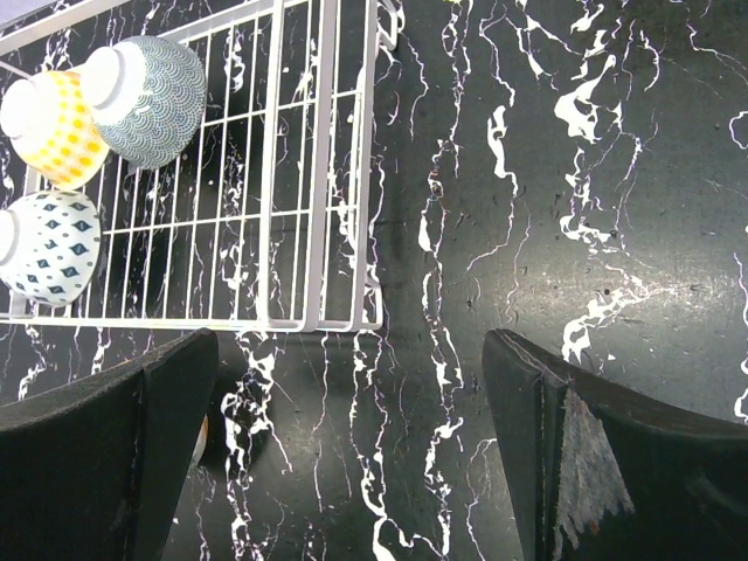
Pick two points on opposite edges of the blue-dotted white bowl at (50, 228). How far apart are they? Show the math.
True size ≈ 10.6 cm
Opposite edges: (50, 191), (50, 305)
Size in pixels = 305 − 191 = 114 px
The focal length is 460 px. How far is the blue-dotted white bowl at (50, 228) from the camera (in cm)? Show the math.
Depth = focal length × true size ÷ size in pixels = 460 × 10.6 ÷ 114 = 42.8 cm
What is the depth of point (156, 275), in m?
0.459
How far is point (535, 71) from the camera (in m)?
0.316
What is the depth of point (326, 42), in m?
0.275
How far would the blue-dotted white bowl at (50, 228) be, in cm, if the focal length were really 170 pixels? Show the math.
Depth = focal length × true size ÷ size in pixels = 170 × 10.6 ÷ 114 = 15.8 cm
